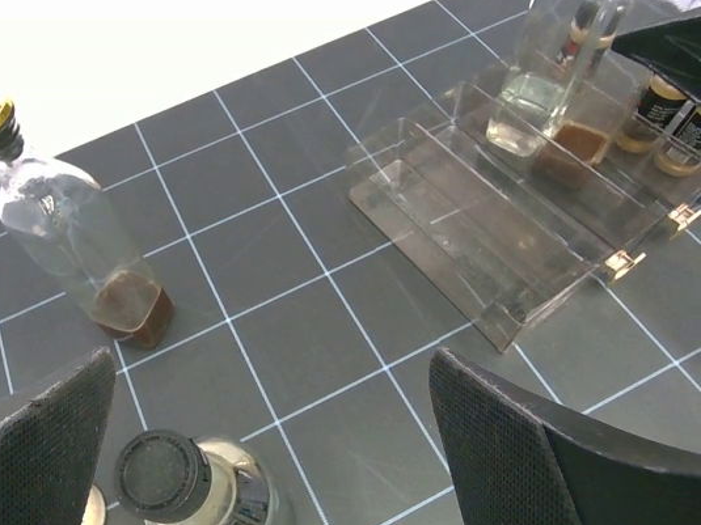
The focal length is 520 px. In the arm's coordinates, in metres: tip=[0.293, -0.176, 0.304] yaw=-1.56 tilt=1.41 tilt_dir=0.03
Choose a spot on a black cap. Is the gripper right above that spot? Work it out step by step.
Black cap: at (164, 471)
Spot straight below the gripper: (315, 511)
Error right in the image ≈ -0.042 m
Error up in the image ≈ -0.021 m (measured parallel to the ground, though from here the point appears above the landing spot)
Image right, in the arm's axes = (cos(yaw), sin(yaw)) = (cos(-1.56), sin(-1.56)) = (0.011, -1.000)
Image up, in the arm's axes = (-sin(yaw), cos(yaw)) = (1.000, 0.011)
Move = error right × image right + error up × image up = -0.042 × (0.011, -1.000) + (-0.021) × (1.000, 0.011) = (-0.021, 0.042) m
Goal = tip + move = (0.293, -0.176) + (-0.021, 0.042) = (0.272, -0.134) m
Distance to move = √((-0.021)² + 0.042²) = 0.047 m
Lined up (within 0.02 m)? 0.047 ≥ 0.02, so no
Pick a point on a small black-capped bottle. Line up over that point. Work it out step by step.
Small black-capped bottle: at (216, 513)
Spot straight below the gripper: (315, 511)
Error right in the image ≈ -0.033 m
Error up in the image ≈ -0.029 m
Image right, in the arm's axes = (cos(yaw), sin(yaw)) = (cos(-1.56), sin(-1.56)) = (0.011, -1.000)
Image up, in the arm's axes = (-sin(yaw), cos(yaw)) = (1.000, 0.011)
Move = error right × image right + error up × image up = -0.033 × (0.011, -1.000) + (-0.029) × (1.000, 0.011) = (-0.029, 0.033) m
Goal = tip + move = (0.293, -0.176) + (-0.029, 0.033) = (0.264, -0.143) m
Distance to move = √((-0.029)² + 0.033²) = 0.044 m
Already lined up (within 0.02 m)? 0.044 ≥ 0.02, so no
